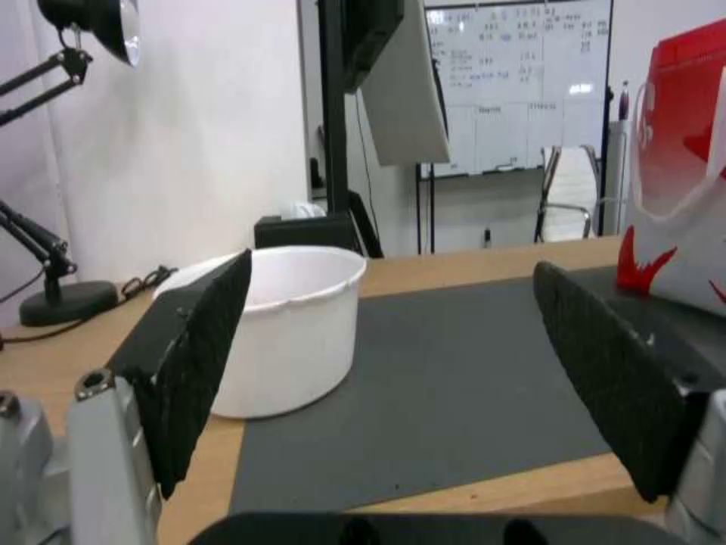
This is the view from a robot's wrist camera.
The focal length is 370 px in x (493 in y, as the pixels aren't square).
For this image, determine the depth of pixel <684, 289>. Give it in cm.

Depth: 50.5 cm.

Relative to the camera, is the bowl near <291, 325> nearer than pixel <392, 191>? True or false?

true

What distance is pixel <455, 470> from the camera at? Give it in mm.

293 mm from the camera.

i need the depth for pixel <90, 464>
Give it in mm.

Roughly 60 mm.

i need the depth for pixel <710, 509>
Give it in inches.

2.7 in, roughly.

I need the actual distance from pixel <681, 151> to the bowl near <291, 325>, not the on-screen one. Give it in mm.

Roughly 505 mm.

